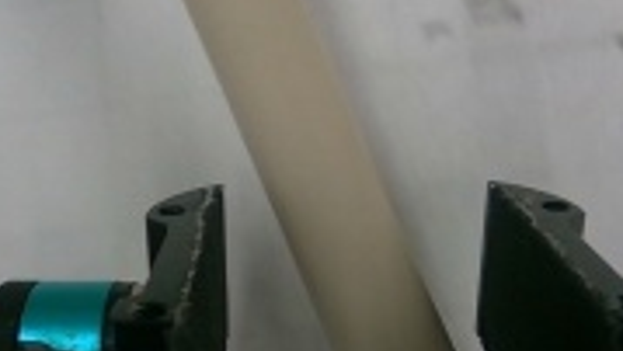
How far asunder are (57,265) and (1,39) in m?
0.039

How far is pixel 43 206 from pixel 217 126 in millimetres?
31

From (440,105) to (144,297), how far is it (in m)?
0.065

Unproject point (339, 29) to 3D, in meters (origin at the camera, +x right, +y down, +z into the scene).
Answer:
(0.004, -0.023, 0.123)

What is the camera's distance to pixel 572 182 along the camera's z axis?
0.119 metres

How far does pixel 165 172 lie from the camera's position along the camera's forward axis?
121 mm

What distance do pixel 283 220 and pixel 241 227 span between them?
1.8cm

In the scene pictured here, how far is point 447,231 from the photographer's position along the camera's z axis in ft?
0.389

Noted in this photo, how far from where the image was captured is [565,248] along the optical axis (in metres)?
0.078

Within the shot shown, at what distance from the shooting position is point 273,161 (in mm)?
100

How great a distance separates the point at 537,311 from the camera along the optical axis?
0.081 metres

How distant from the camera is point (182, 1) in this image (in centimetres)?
12.4

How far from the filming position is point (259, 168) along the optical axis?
0.351 ft

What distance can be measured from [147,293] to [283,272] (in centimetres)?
4.7

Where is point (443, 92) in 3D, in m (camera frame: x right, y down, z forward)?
(0.021, -0.013, 0.121)

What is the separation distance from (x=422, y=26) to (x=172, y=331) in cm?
7.3

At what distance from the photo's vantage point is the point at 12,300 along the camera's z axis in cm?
7.4

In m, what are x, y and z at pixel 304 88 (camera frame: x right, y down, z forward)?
(-0.001, -0.011, 0.100)
